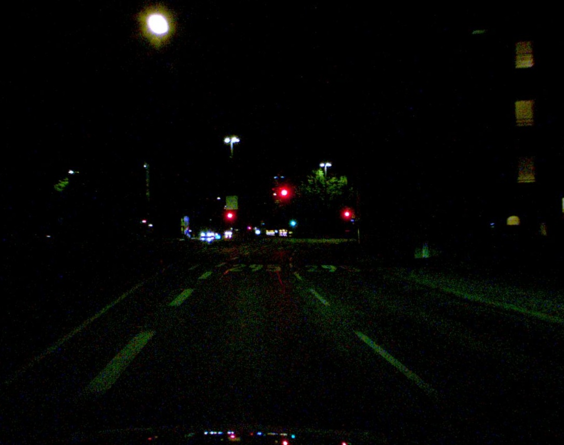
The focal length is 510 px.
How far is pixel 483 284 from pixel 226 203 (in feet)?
169

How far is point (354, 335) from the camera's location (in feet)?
24.8

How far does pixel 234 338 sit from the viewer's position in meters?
7.26

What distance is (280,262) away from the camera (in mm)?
25616

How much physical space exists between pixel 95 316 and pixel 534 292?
9.29 metres

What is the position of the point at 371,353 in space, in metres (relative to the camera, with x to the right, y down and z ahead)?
(1.09, 1.61, 6.53)

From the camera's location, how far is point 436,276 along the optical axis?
16.1m

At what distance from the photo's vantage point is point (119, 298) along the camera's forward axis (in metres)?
11.2

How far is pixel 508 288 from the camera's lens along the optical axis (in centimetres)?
1276

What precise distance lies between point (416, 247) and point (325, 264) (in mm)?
4986

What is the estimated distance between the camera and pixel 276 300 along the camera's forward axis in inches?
450

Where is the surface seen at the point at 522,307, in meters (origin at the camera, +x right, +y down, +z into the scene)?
(4.26, 1.52, 9.82)

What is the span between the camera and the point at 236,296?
39.6 feet

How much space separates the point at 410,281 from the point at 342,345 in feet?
30.8

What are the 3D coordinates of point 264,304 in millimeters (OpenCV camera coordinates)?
(-385, 1699, 10734)

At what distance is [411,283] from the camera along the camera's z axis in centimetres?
1528
